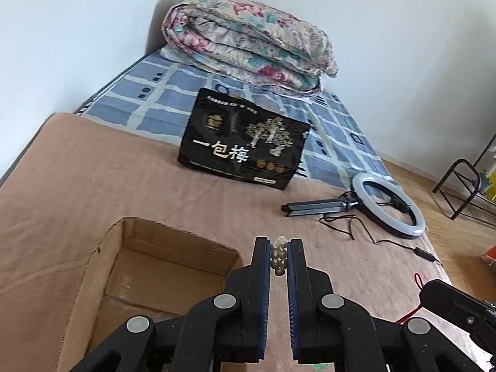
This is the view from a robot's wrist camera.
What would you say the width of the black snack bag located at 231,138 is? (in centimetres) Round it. About 15 centimetres.
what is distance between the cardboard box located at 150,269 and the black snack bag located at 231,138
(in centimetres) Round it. Looks like 29 centimetres.
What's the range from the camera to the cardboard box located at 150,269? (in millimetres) About 327 millimetres from the camera.
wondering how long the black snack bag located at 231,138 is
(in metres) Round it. Best guess, 0.23 metres.
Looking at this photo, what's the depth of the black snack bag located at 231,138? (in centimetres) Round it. It's about 52 centimetres away.
